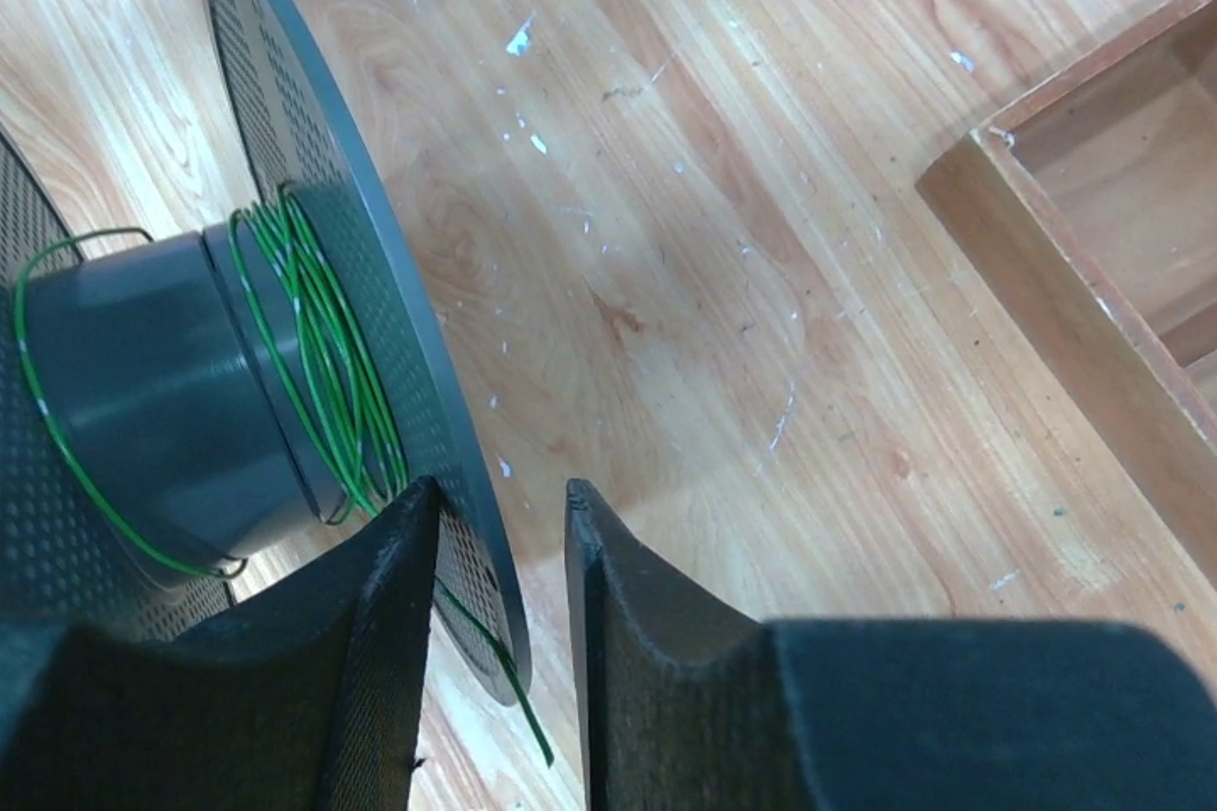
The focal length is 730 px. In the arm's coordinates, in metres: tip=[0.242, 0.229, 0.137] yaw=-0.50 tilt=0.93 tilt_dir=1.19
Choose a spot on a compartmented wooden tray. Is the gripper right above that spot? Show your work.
Compartmented wooden tray: at (1091, 193)
Going straight down, the gripper lands at: (504, 496)
Offset right in the picture: about 0.176 m
Offset up in the picture: about 0.094 m
Picture right, in the arm's axes = (cos(yaw), sin(yaw)) = (cos(-0.50), sin(-0.50)) = (0.878, -0.479)
Picture up, in the arm's axes = (-sin(yaw), cos(yaw)) = (0.479, 0.878)
Move = offset right * picture right + offset up * picture up = 0.176 * (0.878, -0.479) + 0.094 * (0.479, 0.878) = (0.200, -0.002) m
New position = tip + move = (0.242, 0.229) + (0.200, -0.002) = (0.442, 0.227) m
Length of the move = sqrt(0.200^2 + (-0.002)^2) = 0.200 m
Lined up (within 0.02 m)? 0.200 >= 0.02, so no
